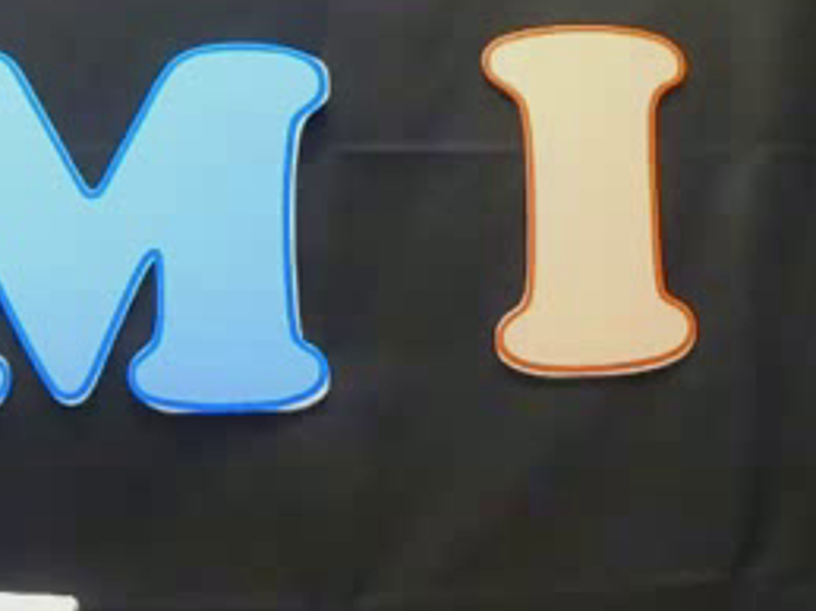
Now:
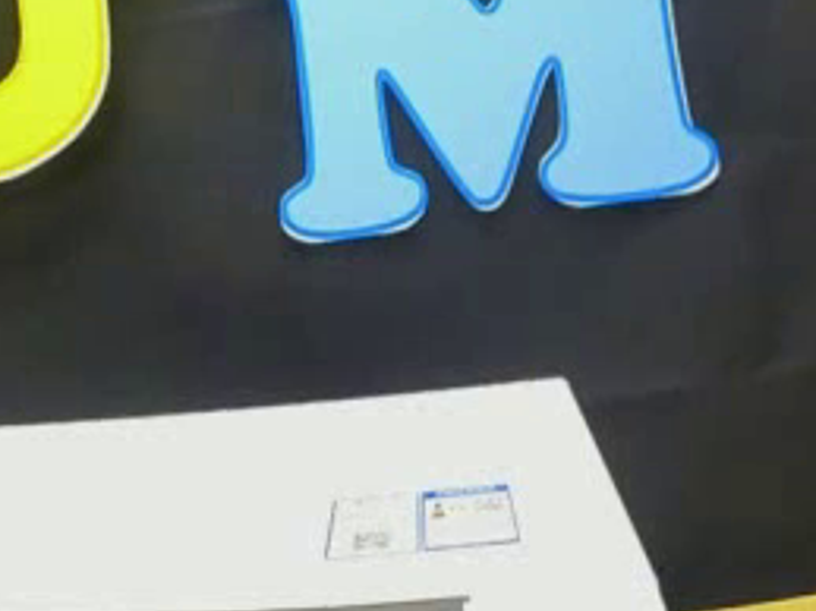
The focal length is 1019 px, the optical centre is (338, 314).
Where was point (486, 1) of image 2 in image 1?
[94, 184]
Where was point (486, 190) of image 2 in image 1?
[71, 384]
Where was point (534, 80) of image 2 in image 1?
[133, 273]
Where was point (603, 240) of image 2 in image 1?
[205, 445]
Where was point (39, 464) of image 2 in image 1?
out of view
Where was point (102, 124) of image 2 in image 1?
out of view
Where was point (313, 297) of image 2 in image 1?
out of view
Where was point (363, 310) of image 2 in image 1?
out of view
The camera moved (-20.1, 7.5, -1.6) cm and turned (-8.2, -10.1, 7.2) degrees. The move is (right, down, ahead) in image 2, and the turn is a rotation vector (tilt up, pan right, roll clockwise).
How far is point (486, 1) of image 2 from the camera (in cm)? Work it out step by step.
In image 1: (94, 184)
Lens distortion: too large to triangulate
Depth ≈ 80.1 cm
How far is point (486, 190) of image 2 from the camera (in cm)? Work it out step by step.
In image 1: (71, 384)
Lens distortion: too large to triangulate
Depth ≈ 82.4 cm
